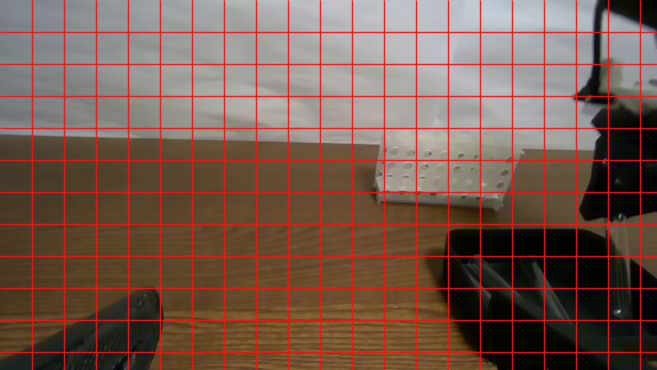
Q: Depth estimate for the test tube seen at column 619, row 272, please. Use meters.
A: It's 0.310 meters away.
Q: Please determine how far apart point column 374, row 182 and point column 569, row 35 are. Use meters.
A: About 0.439 meters apart.
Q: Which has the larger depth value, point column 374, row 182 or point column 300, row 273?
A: Looks like point column 374, row 182.
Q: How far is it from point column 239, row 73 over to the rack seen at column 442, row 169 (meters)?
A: approx 0.364 meters
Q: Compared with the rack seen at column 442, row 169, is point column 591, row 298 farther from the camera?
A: No.
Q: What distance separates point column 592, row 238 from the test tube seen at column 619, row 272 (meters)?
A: Just about 0.061 meters.
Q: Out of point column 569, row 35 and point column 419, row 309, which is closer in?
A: It's point column 419, row 309.
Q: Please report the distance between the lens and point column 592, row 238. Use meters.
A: It's 0.362 meters away.
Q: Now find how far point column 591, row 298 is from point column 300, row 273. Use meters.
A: Around 0.300 meters, point to point.
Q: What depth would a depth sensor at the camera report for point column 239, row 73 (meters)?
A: 0.562 meters or so.
